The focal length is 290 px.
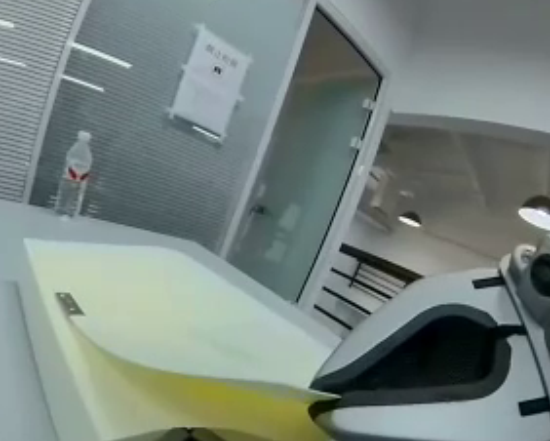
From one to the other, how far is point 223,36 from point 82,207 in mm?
1098

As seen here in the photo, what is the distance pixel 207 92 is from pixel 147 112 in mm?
330

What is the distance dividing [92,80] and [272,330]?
1299 millimetres

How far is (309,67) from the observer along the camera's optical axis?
195.4 centimetres

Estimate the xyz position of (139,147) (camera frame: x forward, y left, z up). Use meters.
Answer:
(1.269, 0.602, 0.361)

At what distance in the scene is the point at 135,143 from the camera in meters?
1.252

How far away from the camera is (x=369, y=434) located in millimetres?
97

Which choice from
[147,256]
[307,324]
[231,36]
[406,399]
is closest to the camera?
[406,399]

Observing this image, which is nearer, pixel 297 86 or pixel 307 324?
pixel 307 324

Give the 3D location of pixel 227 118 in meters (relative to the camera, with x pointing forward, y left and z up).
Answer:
(1.541, 0.231, 0.542)

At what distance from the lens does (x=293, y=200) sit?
2.120 metres

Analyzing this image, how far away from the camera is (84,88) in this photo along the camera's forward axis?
1.052 metres

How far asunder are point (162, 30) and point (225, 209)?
3.148 feet

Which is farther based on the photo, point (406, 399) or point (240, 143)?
point (240, 143)

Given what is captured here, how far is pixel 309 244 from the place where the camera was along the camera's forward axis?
2.306 meters

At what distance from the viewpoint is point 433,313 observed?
0.128 m

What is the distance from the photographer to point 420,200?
15.308ft
